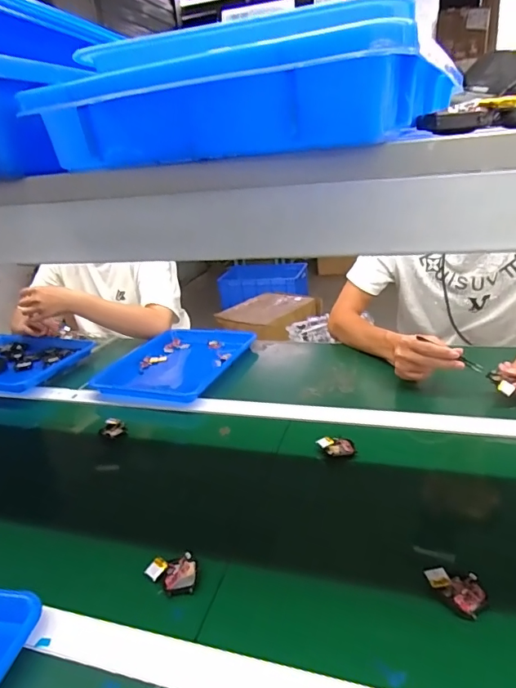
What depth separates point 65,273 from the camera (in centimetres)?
127.3

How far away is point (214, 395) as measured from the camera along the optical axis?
0.919m

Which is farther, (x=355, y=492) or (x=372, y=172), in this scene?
(x=355, y=492)

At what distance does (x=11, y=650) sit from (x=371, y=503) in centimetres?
78.6

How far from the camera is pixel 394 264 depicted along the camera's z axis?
101.8 centimetres

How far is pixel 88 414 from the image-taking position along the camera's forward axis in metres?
1.122

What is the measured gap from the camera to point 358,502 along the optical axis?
1.054 metres

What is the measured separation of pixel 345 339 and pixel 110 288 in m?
0.663

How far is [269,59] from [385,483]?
0.970 metres

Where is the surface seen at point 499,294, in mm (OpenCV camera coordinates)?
(492, -101, 960)

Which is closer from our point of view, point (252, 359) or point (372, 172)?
point (372, 172)

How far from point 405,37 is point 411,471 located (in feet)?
3.188

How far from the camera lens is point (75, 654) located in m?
0.453

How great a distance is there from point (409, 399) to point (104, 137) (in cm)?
71.5

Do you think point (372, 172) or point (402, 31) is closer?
point (402, 31)

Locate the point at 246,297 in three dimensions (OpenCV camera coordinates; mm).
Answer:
(-65, -278, 2787)

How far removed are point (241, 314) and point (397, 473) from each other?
1.618 metres

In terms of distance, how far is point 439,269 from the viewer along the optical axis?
3.211 feet

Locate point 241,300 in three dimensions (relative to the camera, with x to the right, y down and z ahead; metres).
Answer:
(-0.100, -0.261, 2.817)

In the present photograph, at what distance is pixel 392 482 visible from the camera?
40.36 inches

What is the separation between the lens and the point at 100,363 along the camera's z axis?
108.8cm

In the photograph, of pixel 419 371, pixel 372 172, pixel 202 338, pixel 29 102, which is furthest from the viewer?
pixel 202 338

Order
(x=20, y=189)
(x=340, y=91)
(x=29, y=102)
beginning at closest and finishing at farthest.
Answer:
(x=340, y=91) → (x=29, y=102) → (x=20, y=189)
